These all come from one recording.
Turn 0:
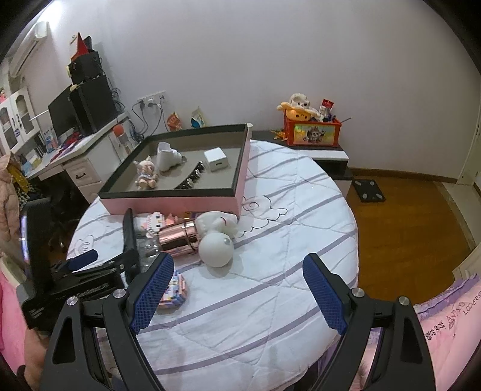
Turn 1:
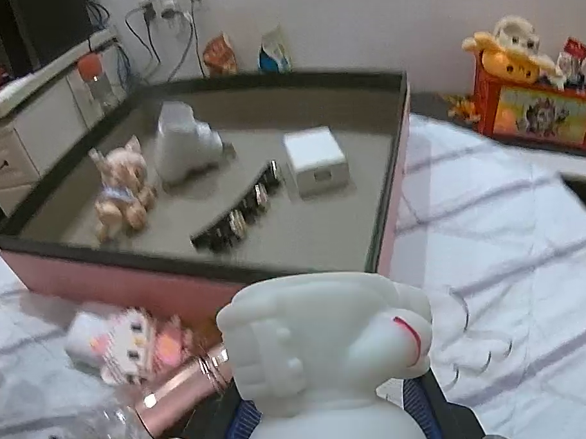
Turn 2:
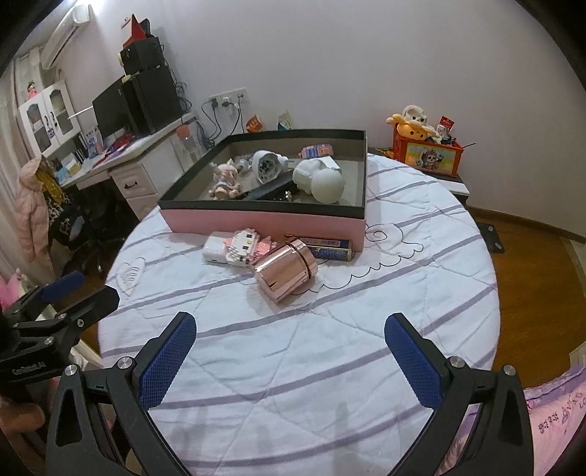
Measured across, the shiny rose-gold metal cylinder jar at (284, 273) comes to 5.6 centimetres.
